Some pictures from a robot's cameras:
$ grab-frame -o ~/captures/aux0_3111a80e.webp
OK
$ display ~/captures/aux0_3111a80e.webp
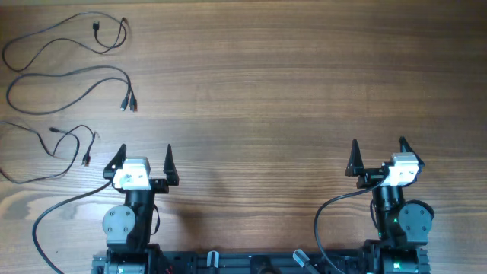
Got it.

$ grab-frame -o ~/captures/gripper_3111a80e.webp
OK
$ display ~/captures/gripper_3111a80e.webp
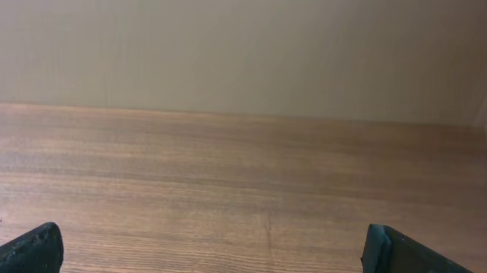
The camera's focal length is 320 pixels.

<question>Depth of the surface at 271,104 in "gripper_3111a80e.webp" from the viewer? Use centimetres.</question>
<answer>62.5 cm</answer>
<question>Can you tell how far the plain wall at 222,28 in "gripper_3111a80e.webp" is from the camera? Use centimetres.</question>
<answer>55.2 cm</answer>
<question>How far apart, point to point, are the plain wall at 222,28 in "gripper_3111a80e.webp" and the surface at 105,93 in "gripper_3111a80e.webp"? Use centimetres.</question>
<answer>26.3 cm</answer>
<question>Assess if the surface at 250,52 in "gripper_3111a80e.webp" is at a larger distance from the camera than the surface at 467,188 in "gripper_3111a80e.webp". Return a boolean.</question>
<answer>True</answer>
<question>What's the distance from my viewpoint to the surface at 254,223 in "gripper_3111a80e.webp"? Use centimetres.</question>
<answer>36.7 cm</answer>
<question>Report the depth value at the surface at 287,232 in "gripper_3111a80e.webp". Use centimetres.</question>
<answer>36.1 cm</answer>
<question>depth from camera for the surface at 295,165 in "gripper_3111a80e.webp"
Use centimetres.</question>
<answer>48.3 cm</answer>
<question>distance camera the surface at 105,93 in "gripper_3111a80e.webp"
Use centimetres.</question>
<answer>59.8 cm</answer>
